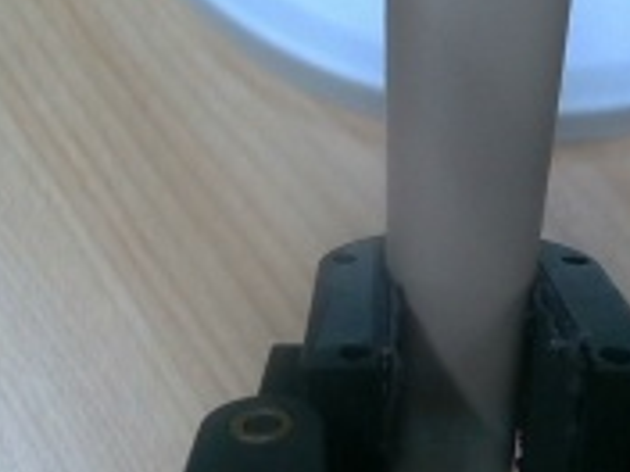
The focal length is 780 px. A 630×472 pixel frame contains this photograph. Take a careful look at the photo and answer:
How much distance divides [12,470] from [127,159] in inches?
2.73

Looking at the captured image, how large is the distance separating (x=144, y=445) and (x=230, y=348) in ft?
0.083

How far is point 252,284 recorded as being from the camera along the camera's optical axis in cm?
16.6

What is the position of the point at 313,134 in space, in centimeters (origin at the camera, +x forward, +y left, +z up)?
(17.8, 0.0, 2.3)

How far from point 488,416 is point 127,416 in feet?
0.291

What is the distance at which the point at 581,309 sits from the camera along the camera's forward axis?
0.084m

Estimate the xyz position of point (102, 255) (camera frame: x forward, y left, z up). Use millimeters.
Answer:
(169, 45, -4)

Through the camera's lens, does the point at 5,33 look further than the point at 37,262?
Yes

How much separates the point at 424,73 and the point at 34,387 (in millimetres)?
117

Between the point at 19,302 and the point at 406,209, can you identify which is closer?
the point at 406,209

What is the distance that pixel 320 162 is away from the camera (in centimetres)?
17.6

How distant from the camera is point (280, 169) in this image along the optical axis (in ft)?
0.575

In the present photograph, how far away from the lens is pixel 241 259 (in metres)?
0.168

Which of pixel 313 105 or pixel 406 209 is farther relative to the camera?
pixel 313 105

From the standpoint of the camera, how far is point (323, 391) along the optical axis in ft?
0.250

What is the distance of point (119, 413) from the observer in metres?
0.157

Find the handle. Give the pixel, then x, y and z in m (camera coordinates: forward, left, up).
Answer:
(477, 112), at (0.075, -0.016, 0.012)

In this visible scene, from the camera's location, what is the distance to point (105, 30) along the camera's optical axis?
0.623 feet
